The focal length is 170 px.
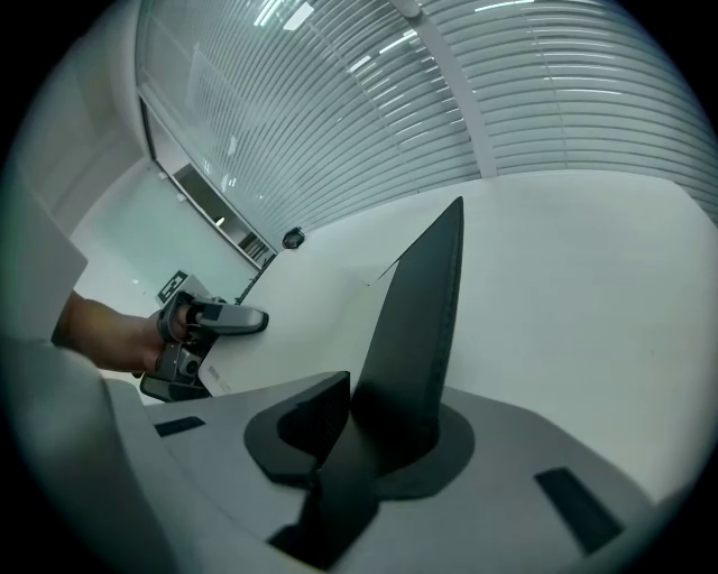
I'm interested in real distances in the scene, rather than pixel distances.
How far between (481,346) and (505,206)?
0.675ft

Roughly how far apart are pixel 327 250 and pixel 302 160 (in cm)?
31.0

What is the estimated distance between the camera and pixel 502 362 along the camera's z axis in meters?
0.095

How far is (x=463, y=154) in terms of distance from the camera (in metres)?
0.257

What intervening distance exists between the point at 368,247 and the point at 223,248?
1.943 metres

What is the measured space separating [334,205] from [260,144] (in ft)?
1.131

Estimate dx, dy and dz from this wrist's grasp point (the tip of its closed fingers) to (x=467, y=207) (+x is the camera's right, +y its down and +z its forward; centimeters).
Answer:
(17.2, -17.4, 11.8)

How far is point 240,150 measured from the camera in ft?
1.527

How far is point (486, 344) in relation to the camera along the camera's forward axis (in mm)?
110

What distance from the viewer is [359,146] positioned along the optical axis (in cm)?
34.0

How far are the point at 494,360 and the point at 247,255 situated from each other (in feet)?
7.280

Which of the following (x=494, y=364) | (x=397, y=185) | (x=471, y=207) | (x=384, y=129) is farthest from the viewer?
(x=397, y=185)

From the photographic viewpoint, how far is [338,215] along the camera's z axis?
0.547 meters

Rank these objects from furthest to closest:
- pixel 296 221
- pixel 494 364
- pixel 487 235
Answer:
1. pixel 296 221
2. pixel 487 235
3. pixel 494 364

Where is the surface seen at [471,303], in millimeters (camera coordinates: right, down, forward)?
(101, 16, 138)

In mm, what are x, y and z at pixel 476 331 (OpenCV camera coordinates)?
(95, 37, 121)

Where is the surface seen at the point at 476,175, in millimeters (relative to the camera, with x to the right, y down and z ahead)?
(240, -230, 275)

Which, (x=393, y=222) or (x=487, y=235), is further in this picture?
(x=393, y=222)

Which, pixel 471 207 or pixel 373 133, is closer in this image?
pixel 471 207

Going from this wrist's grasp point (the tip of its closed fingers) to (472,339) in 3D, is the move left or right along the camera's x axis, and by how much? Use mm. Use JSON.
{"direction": "right", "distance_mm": 98}

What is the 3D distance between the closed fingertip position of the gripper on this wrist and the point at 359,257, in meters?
0.221

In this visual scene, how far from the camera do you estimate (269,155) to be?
1.469 ft

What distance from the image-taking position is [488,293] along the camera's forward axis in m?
0.134

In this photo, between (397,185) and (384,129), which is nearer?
(384,129)

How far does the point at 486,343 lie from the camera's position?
11.1 cm

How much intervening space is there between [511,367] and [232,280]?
2185 mm
